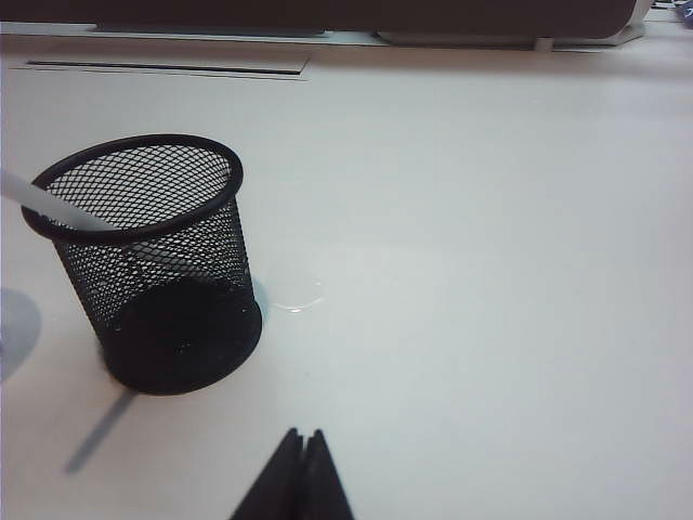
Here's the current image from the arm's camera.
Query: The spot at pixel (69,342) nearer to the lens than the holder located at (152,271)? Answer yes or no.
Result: No
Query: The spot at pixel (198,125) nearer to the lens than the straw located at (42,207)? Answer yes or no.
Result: No
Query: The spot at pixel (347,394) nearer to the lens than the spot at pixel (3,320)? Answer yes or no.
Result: Yes
